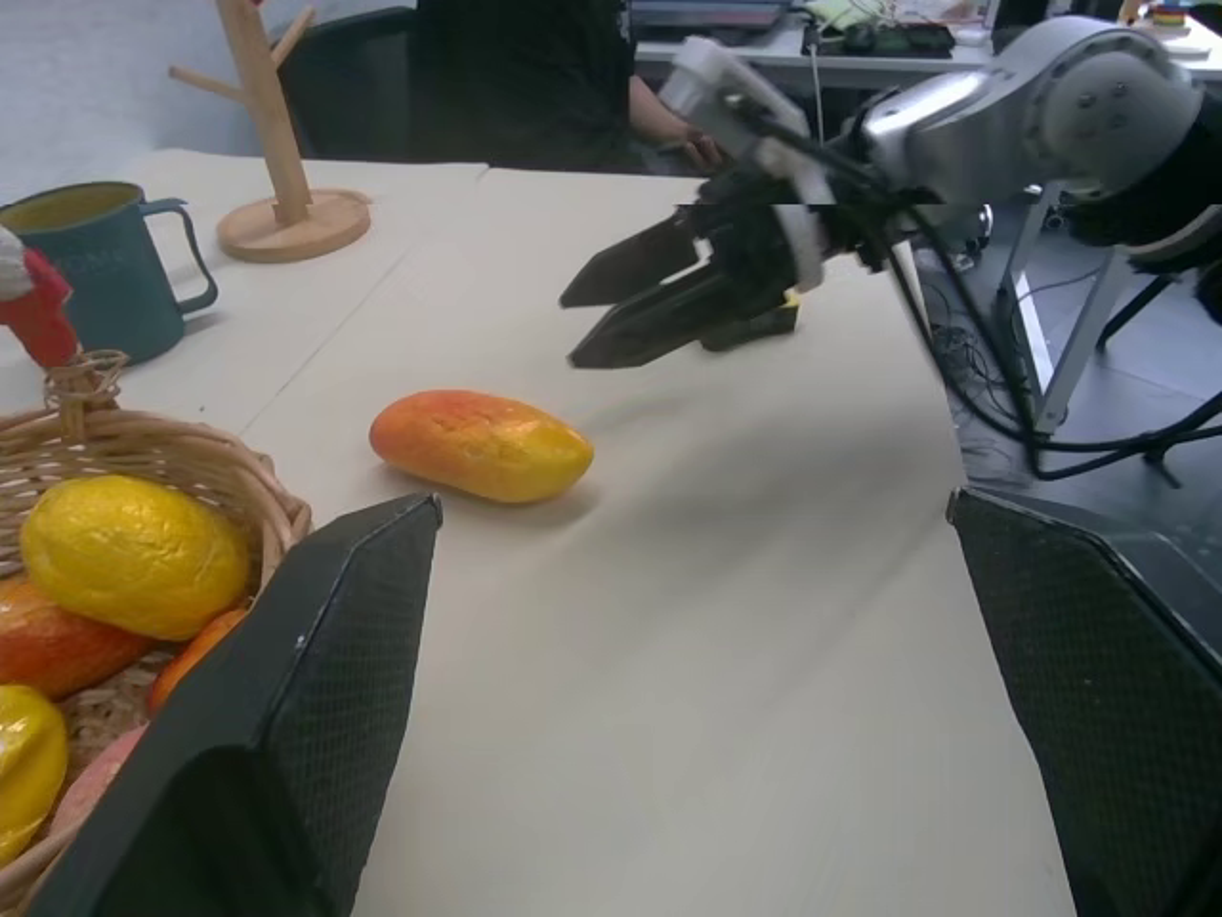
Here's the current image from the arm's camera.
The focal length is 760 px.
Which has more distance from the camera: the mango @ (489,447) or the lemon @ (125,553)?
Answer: the mango
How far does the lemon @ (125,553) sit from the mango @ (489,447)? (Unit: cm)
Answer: about 14.9 cm
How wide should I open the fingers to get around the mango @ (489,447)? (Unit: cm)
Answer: about 4.7 cm
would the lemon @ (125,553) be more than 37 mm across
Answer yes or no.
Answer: yes
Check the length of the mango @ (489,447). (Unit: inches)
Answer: about 4.1 in
